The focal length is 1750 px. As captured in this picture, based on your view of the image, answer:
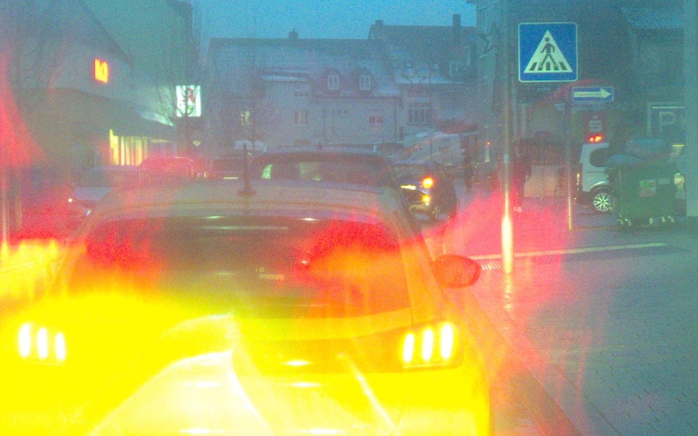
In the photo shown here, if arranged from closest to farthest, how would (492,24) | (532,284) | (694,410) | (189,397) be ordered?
1. (189,397)
2. (694,410)
3. (532,284)
4. (492,24)

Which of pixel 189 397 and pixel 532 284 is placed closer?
pixel 189 397

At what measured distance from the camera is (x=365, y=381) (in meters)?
5.33

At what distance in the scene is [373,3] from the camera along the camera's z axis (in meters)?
22.2

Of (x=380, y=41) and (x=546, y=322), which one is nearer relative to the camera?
(x=546, y=322)

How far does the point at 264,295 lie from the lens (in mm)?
5574

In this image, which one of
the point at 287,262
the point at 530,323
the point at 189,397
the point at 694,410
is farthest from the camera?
the point at 530,323

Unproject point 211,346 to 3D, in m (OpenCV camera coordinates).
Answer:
(-0.42, 0.39, 5.38)

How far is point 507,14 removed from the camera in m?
22.2

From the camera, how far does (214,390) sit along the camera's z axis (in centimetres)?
535

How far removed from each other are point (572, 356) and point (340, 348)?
8148 millimetres

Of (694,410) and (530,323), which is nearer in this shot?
(694,410)

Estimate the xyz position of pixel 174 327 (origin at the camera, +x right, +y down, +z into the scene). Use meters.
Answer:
(-0.54, 0.34, 5.40)

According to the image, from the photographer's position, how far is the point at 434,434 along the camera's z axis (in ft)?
17.8

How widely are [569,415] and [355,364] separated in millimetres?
5116

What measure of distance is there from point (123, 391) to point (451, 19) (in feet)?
56.4

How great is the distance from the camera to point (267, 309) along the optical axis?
17.9 ft

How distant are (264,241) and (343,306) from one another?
422mm

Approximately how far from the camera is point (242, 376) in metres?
5.32

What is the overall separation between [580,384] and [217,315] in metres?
6.47

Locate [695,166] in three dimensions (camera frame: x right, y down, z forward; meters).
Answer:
(6.57, -0.98, 33.19)

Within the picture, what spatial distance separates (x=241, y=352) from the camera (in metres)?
5.35

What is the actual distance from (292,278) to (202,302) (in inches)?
11.4
